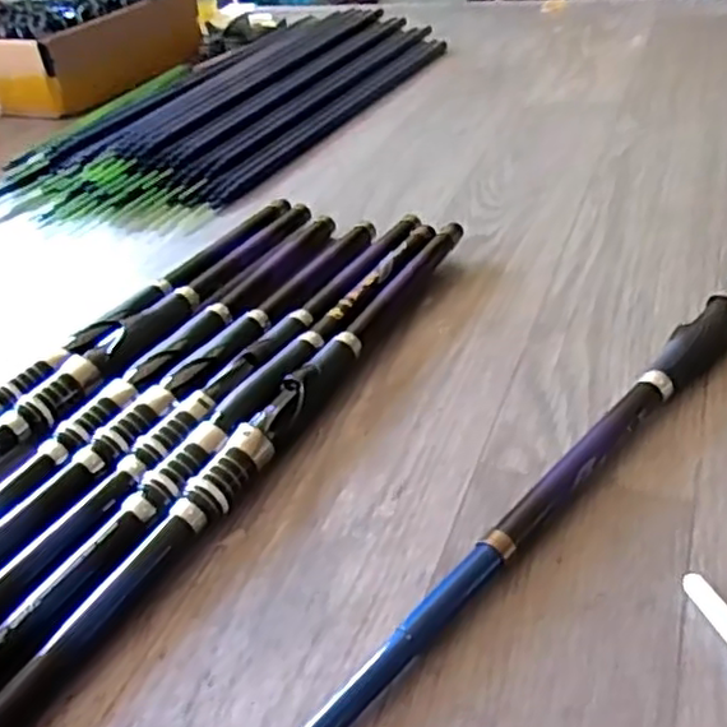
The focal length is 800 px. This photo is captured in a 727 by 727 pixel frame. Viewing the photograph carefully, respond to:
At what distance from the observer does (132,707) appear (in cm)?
38.1

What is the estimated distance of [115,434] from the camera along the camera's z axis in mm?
520

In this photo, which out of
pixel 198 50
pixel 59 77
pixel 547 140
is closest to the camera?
pixel 547 140

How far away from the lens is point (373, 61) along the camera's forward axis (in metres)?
1.17

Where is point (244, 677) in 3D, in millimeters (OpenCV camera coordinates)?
(-58, 153, 387)

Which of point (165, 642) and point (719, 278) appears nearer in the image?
point (165, 642)

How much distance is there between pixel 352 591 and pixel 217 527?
9.6 centimetres

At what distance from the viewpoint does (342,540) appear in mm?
450

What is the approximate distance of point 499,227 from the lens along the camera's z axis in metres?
0.73

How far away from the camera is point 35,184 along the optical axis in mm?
940

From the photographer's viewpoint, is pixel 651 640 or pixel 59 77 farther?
pixel 59 77

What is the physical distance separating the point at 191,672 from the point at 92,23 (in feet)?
3.45

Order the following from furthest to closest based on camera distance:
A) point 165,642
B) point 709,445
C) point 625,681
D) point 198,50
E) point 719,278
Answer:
point 198,50
point 719,278
point 709,445
point 165,642
point 625,681

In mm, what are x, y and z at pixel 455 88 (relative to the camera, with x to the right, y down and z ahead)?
(124, -367, 1081)

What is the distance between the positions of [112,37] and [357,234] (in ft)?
2.28

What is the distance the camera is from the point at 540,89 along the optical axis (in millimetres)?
1026

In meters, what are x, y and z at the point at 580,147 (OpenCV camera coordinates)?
(0.234, -0.231, 0.861)

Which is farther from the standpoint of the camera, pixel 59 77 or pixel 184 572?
pixel 59 77

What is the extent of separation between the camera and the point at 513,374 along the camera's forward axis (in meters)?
0.55

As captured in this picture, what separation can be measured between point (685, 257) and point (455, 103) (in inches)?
18.55

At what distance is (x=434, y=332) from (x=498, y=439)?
0.428ft

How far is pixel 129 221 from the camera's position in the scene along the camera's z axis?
0.85m

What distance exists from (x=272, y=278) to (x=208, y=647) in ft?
1.14
